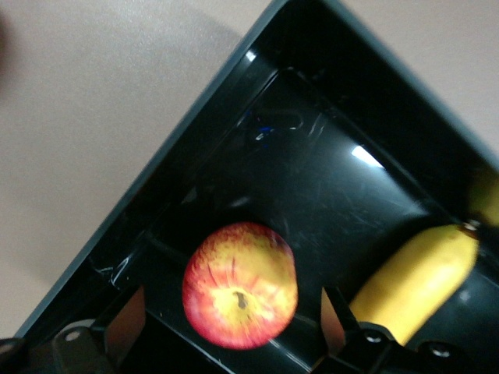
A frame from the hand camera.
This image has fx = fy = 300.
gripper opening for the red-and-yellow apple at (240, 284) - 6.8 cm
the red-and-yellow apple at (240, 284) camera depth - 16.8 cm
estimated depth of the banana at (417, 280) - 20.0 cm
